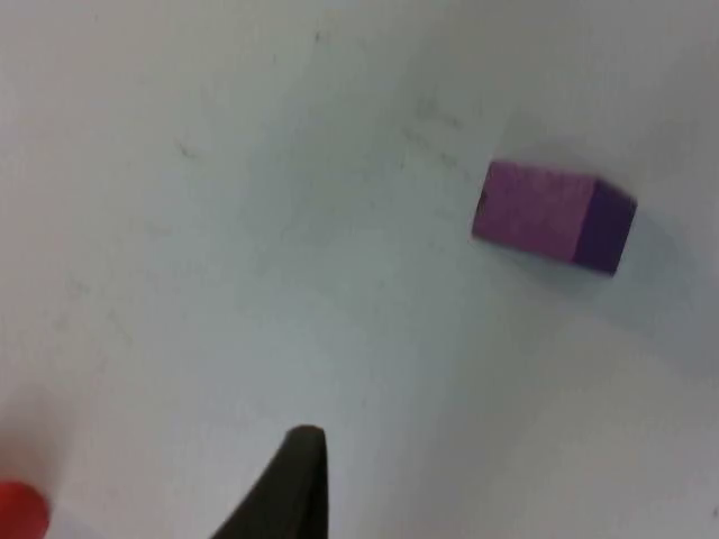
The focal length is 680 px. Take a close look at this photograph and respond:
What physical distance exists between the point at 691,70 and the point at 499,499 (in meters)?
0.183

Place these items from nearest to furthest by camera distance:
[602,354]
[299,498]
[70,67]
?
[299,498] → [70,67] → [602,354]

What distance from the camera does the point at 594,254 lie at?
0.247 metres

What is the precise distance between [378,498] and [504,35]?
0.185 m

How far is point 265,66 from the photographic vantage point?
0.832 ft

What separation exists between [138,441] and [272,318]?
0.228 feet

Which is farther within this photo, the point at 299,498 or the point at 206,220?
the point at 206,220

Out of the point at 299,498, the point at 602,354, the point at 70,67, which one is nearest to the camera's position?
the point at 299,498

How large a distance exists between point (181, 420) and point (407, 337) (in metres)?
0.092

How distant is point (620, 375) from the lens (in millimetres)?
274

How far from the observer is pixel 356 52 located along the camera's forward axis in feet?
0.837

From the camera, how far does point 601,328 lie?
27.1cm

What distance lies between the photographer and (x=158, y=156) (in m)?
0.254

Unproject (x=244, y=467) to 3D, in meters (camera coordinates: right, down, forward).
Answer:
(-0.044, 0.069, 0.267)

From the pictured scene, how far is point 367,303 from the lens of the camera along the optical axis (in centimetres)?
26.4

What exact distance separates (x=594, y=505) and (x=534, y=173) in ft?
0.447

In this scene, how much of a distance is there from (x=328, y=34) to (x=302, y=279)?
0.091 metres

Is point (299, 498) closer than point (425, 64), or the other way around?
point (299, 498)

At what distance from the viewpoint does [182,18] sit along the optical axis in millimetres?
250

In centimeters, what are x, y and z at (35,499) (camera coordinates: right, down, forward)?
(-11.9, 7.8, 25.5)

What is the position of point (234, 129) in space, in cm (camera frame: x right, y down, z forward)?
(-4.6, -5.9, 25.5)

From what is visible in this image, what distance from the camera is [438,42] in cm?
25.7

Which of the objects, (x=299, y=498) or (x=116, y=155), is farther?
(x=116, y=155)
